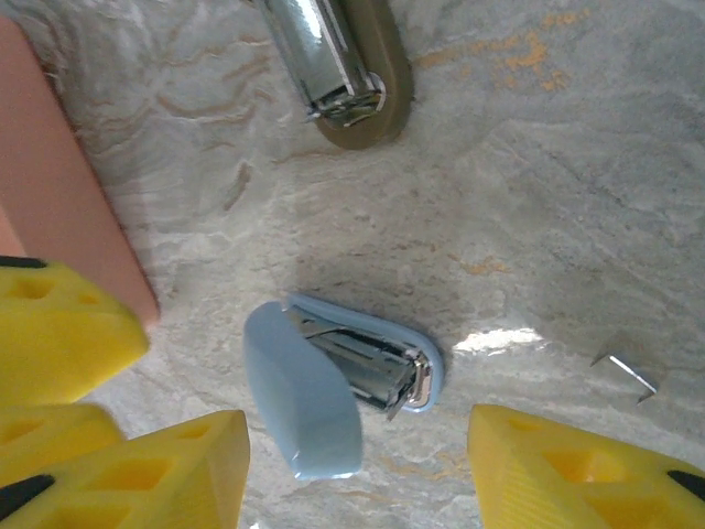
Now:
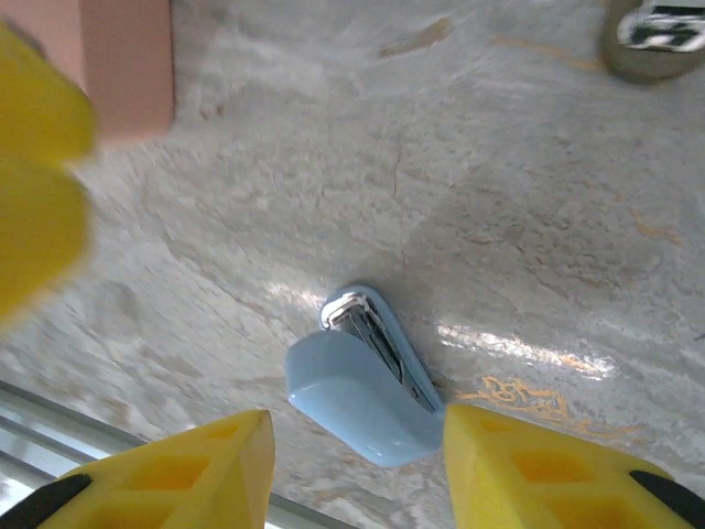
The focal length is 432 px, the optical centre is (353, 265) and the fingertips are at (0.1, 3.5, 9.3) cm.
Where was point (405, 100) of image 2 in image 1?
[255, 235]
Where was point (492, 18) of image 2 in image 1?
[267, 146]
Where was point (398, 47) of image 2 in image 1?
[231, 199]
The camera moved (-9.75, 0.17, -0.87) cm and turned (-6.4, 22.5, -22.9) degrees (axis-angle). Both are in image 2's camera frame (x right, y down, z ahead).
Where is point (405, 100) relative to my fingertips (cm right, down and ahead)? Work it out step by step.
Same point in image 1: (255, 235)
Lens distortion: small
Corrected for the turn = (255, 235) rotated by (6.4, -22.5, 22.9) degrees = (84, 94)
Disparity in x = 84 − 405 = -321 px
Pixels from centre = 84 − 353 = -269 px
Depth = (focal length × move right − pixels from centre × move ahead) / disparity = (432 × (-9.75) − (-269) × (-0.87)) / (-321) = (-4212 − 234.03) / (-321) = -4446.03 / (-321) = 13.9 cm
Right of the camera = (x − centre x) × depth / focal length = (405 − 353) × 13.9 / 432 = 1.7 cm
Down from the camera = (y − centre y) × depth / focal length = (100 − 265) × 13.9 / 432 = -5.3 cm
From the fingertips = (right, down, depth) − fingertips = (1.7, -5.3, 13.9) − (0.1, 3.5, 9.3) = (1.6, -8.8, 4.6) cm
Would closing now pinch that exact spot? no
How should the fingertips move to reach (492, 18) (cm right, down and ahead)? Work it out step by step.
Same point in image 1: (267, 146)
Lens distortion: small
Corrected for the turn = (267, 146) rotated by (6.4, -22.5, 22.9) degrees = (141, 3)
Disparity in x = 141 − 492 = -351 px
Pixels from centre = 141 − 353 = -212 px
Depth = (focal length × move right − pixels from centre × move ahead) / disparity = (432 × (-9.75) − (-212) × (-0.87)) / (-351) = (-4212 − 184.44) / (-351) = -4396.44 / (-351) = 12.5 cm
Right of the camera = (x − centre x) × depth / focal length = (492 − 353) × 12.5 / 432 = 4.0 cm
Down from the camera = (y − centre y) × depth / focal length = (18 − 265) × 12.5 / 432 = -7.1 cm
From the fingertips = (right, down, depth) − fingertips = (4.0, -7.1, 12.5) − (0.1, 3.5, 9.3) = (3.9, -10.6, 3.2) cm
Would closing now pinch that exact spot? no
